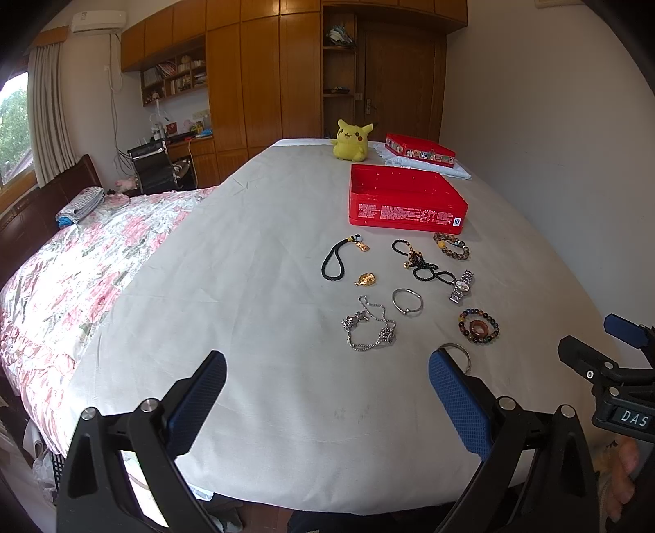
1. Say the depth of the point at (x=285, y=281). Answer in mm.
Relative to the camera, the point at (x=285, y=281) sits at a depth of 364 millimeters.
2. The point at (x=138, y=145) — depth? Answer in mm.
The point at (x=138, y=145) appears at a camera distance of 2064 millimeters.
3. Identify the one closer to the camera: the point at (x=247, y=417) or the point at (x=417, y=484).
Checking the point at (x=247, y=417) against the point at (x=417, y=484), the one with less depth is the point at (x=417, y=484).
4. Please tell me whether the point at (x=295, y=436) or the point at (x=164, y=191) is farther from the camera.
Of the pair the point at (x=295, y=436) and the point at (x=164, y=191), the one farther out is the point at (x=164, y=191).
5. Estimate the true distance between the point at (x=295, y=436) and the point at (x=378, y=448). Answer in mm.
The Euclidean distance from the point at (x=295, y=436) to the point at (x=378, y=448) measures 78 millimeters.
